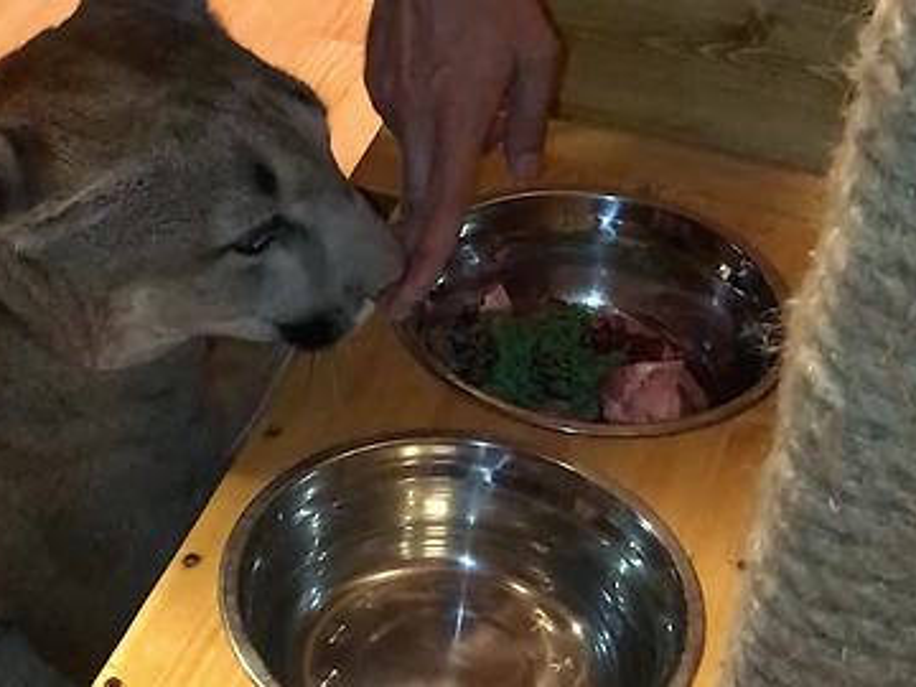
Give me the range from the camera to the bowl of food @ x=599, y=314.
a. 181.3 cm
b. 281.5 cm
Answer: a
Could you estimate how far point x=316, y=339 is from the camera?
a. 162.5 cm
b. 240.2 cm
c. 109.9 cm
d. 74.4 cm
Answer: a
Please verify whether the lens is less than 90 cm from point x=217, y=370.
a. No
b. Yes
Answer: a
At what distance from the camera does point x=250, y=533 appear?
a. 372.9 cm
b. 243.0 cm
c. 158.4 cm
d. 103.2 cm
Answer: c
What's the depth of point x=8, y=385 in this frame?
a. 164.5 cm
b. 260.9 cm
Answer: a
